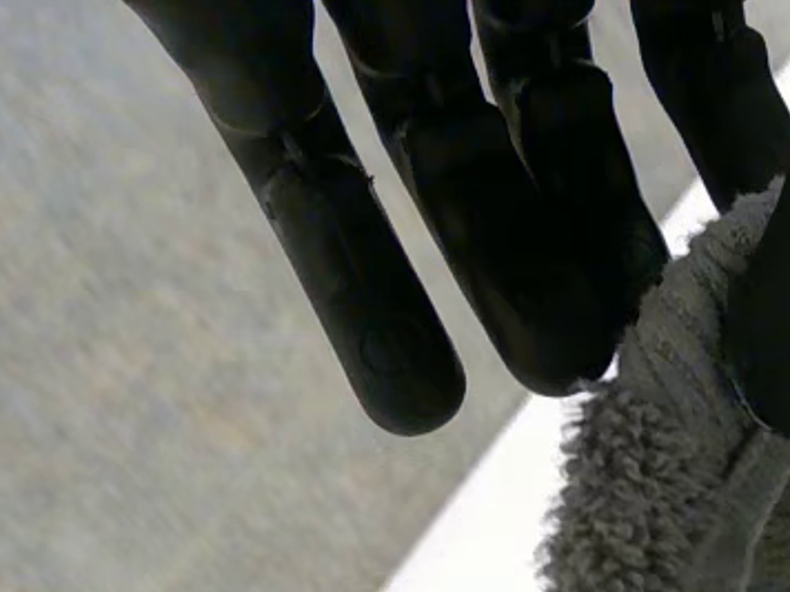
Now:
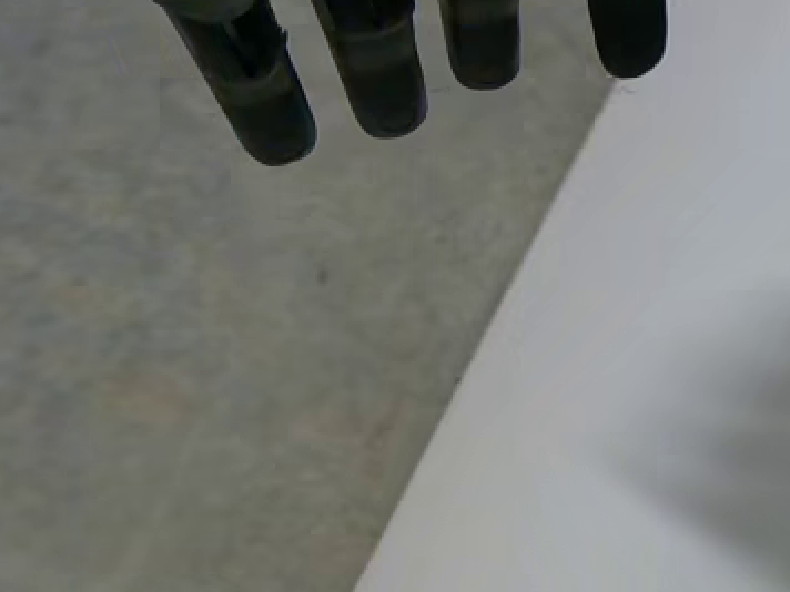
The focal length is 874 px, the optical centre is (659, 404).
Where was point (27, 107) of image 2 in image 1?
[208, 191]
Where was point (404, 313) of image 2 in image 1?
hidden
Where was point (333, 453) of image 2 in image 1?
[363, 505]
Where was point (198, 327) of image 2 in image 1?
[284, 378]
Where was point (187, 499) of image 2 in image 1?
[236, 520]
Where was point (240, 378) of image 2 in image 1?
[305, 426]
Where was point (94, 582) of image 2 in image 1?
[140, 576]
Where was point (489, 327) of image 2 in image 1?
[508, 425]
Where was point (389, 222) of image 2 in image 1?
[448, 327]
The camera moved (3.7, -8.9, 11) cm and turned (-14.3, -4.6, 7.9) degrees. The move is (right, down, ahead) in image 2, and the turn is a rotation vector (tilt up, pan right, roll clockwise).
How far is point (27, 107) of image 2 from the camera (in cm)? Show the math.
In image 1: (208, 191)
Lens distortion: small
With the camera's turn undone = (208, 191) rotated by (14.3, 4.6, -7.9) degrees = (218, 20)
Parallax in x = 218 - 27 = 191 px
Pixels from centre = 218 - 659 = -441 px
Depth = (focal length · move right - pixels from centre · move ahead) / parallax = (874 · 3.7 - (-441) · 11) / 191 = (3233.8 - (-4851)) / 191 = 8084.8 / 191 = 42.3 cm
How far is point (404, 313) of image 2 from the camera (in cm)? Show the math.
In image 1: hidden, so can't triangulate
Depth by eye ≈ 52.4 cm
